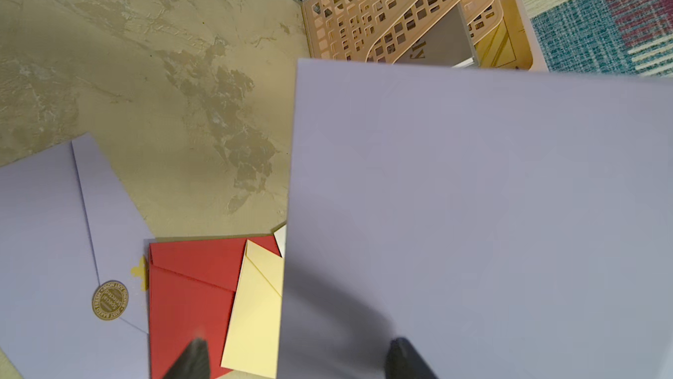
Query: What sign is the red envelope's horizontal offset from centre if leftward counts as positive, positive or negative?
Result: Positive.
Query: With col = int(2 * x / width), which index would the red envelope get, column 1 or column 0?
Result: Column 0.
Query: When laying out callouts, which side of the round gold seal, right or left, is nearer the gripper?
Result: Right.
